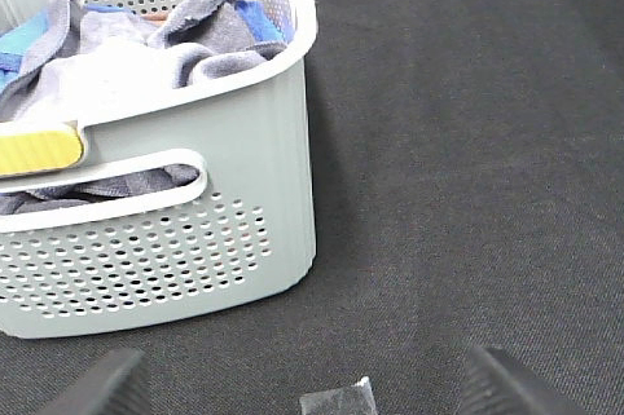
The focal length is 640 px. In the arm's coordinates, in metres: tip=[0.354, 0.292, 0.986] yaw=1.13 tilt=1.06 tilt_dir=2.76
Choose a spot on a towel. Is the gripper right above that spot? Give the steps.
Towel: pixel (126, 74)
Where the gripper would land: below the picture
Offset right in the picture ≈ -0.126 m
Offset up in the picture ≈ 0.295 m
Picture right, in the arm's axes = (cos(yaw), sin(yaw)) = (cos(1.13), sin(1.13)) = (0.427, 0.904)
Picture up, in the arm's axes = (-sin(yaw), cos(yaw)) = (-0.904, 0.427)
Move = offset right × picture right + offset up × picture up = -0.126 × (0.427, 0.904) + 0.295 × (-0.904, 0.427) = (-0.320, 0.012) m
New position = tip + move = (0.354, 0.292) + (-0.320, 0.012) = (0.034, 0.304) m
Length of the move = √((-0.320)² + 0.012²) = 0.320 m
Lined up (within 0.02 m)? 0.320 ≥ 0.02, so no
